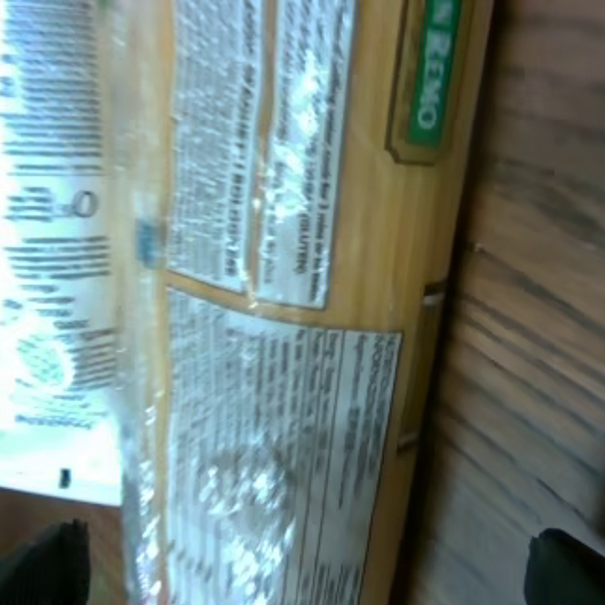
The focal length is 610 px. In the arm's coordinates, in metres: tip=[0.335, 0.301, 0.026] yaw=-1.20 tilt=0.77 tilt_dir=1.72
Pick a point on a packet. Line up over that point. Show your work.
Packet: at (280, 281)
Where the gripper would land: (409, 492)
Offset right in the image ≈ -0.014 m
Offset up in the image ≈ 0.041 m
Image right, in the arm's axes = (cos(yaw), sin(yaw)) = (cos(-1.20), sin(-1.20)) = (0.362, -0.932)
Image up, in the arm's axes = (-sin(yaw), cos(yaw)) = (0.932, 0.362)
Move = offset right × image right + offset up × image up = -0.014 × (0.362, -0.932) + 0.041 × (0.932, 0.362) = (0.033, 0.028) m
Target = tip + move = (0.335, 0.301) + (0.033, 0.028) = (0.368, 0.329) m
Distance to move = √(0.033² + 0.028²) = 0.043 m
Already lined up (within 0.02 m)? 0.043 ≥ 0.02, so no
